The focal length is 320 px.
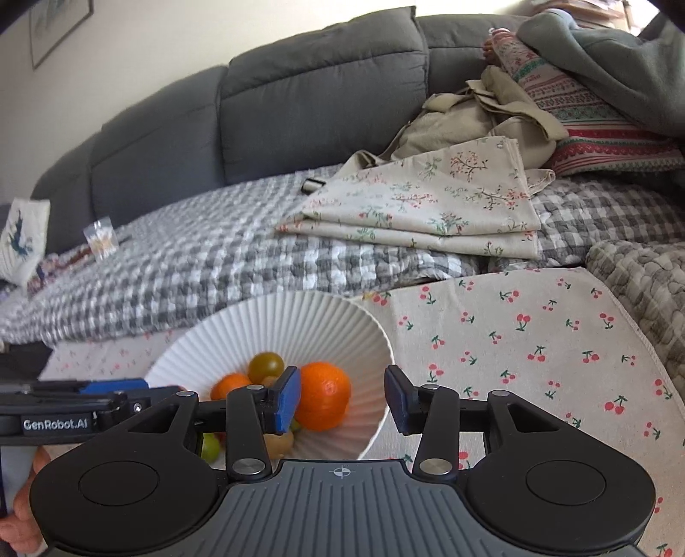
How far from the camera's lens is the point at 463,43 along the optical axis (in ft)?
1.98

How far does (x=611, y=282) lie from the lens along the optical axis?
0.22 metres

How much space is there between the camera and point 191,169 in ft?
2.59

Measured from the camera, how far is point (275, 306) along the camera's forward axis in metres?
0.30

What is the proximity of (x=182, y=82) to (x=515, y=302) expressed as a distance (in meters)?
1.11

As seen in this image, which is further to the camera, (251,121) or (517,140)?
(251,121)

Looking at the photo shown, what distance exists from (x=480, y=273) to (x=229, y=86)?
0.88 metres

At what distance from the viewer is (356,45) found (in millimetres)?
625

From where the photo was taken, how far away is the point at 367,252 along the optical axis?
1.123 feet

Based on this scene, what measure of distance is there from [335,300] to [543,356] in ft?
0.58

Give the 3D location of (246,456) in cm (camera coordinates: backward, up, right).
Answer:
(-6.0, -3.4, -2.1)

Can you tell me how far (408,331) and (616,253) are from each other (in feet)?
0.75

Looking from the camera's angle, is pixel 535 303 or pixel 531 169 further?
pixel 531 169

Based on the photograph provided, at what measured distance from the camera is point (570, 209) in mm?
305

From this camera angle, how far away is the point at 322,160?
72.1 cm

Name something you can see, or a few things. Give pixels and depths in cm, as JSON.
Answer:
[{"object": "orange mandarin", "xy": [323, 400], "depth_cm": 17.9}, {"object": "bowl", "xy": [299, 326], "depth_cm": 27.9}, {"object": "cherry-print cloth", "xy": [534, 343], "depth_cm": 21.9}]

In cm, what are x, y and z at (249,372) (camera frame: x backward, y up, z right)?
(-24.6, -6.1, -7.7)

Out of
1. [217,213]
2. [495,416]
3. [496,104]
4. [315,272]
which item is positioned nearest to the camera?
[495,416]
